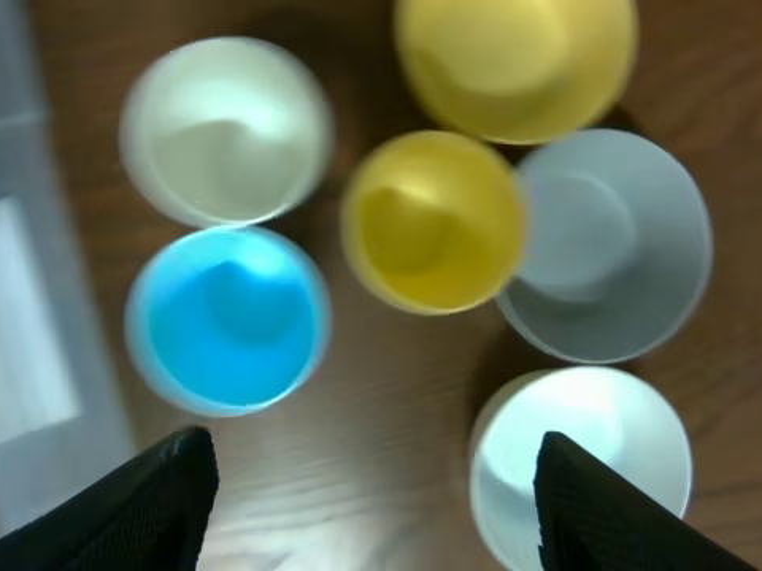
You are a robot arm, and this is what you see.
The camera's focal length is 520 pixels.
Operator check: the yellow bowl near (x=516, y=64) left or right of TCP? right
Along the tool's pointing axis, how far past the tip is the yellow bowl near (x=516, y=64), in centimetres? 25.6
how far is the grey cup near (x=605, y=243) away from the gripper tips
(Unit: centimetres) 26.4
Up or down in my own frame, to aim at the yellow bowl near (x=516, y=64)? up
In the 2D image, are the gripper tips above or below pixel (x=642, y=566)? above
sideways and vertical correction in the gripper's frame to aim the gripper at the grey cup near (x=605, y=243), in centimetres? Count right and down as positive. (14.1, 3.5)
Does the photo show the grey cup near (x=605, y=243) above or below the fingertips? above
